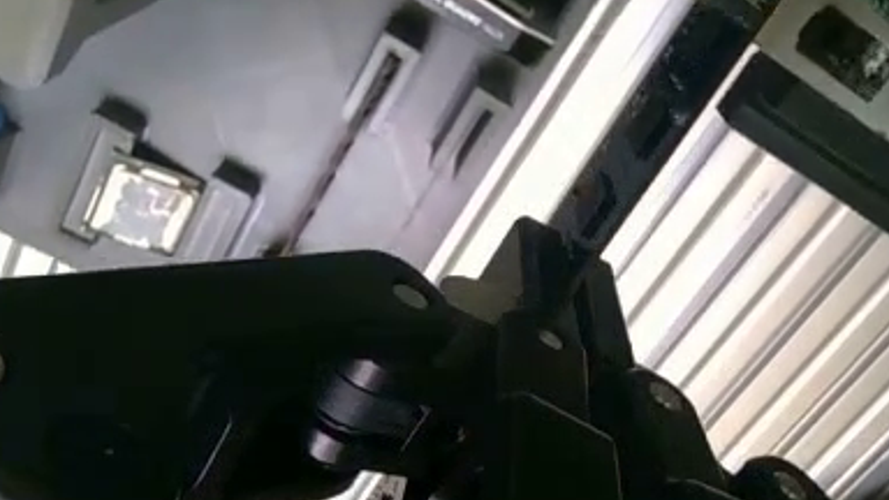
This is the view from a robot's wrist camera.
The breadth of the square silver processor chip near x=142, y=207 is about 0.034 meters.
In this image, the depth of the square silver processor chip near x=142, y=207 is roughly 0.347 meters.
